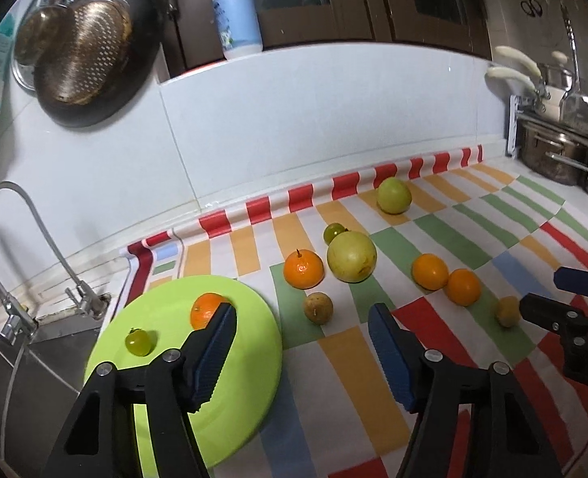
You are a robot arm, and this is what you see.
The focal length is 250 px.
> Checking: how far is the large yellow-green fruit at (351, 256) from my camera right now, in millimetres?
Close to 222 millimetres.
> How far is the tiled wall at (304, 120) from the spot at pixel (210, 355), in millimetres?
Around 340 millimetres, point to point.
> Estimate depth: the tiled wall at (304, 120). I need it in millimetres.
Roughly 338 millimetres from the viewpoint.
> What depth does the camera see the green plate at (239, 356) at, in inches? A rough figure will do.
7 inches, roughly.
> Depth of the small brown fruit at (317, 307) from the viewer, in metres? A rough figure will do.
Roughly 0.20 metres.
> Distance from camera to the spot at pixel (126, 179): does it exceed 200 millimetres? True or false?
True
